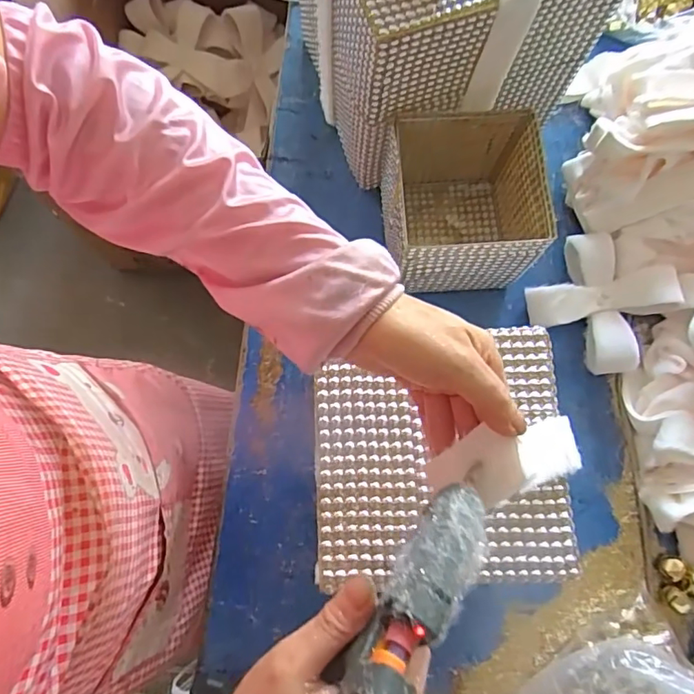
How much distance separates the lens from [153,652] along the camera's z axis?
560 millimetres

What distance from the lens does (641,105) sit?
0.653m

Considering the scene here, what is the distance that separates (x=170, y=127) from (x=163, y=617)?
519 mm

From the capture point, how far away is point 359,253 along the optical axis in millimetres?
279

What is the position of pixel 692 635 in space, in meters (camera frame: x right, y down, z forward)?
(0.402, 0.335, 0.639)

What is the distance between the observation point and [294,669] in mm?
247

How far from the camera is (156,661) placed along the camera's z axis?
22.22 inches

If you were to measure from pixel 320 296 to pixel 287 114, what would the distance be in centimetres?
58.1

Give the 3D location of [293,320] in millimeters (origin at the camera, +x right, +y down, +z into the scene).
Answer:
(-28, -14, 280)

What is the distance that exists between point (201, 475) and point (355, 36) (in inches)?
21.13

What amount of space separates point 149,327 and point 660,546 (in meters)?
1.236

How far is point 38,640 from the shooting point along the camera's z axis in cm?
24.9

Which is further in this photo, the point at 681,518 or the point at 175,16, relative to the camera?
the point at 175,16

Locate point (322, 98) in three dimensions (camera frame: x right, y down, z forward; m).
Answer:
(-0.035, -0.349, 0.739)

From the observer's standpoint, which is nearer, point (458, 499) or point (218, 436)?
point (458, 499)

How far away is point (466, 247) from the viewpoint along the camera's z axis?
55.5 centimetres

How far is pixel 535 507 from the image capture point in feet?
1.434

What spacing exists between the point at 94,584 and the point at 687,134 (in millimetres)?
750

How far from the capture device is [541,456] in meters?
0.421

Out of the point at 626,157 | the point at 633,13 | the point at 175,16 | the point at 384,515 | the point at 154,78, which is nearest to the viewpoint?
the point at 154,78

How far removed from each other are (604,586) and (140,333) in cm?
121.7

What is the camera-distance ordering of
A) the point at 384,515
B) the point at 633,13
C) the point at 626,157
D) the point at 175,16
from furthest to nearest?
the point at 175,16
the point at 633,13
the point at 626,157
the point at 384,515

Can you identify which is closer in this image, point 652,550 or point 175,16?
point 652,550
